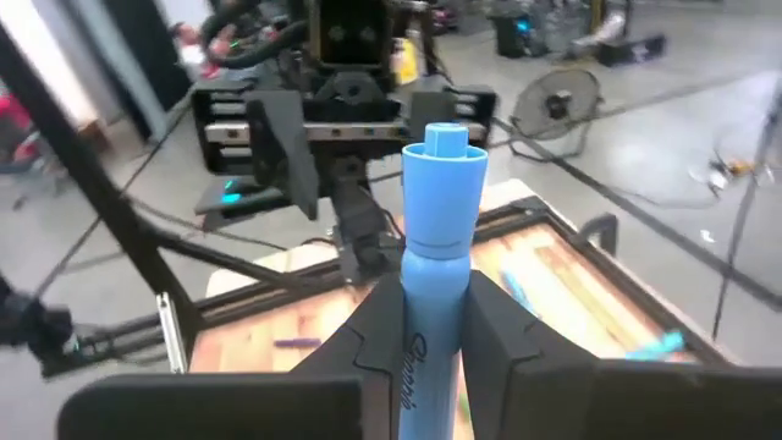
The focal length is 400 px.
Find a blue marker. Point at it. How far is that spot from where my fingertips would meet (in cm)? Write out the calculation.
Where the fingertips would meet: at (426, 290), depth ≈ 10.9 cm
Blue marker: at (444, 164), depth ≈ 8.1 cm
Forward = object depth - fingertip depth = 8.1 - 10.9 = -2.8 cm
Right of the fingertips ≈ 0.1 cm
Down from the fingertips ≈ -3.1 cm
Total distance = √(forward² + right² + down²) = √((-2.8)² + 0.1² + (-3.1)²) = 4.2 cm
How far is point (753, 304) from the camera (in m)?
1.51
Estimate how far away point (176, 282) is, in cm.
69.3
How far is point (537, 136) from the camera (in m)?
2.73
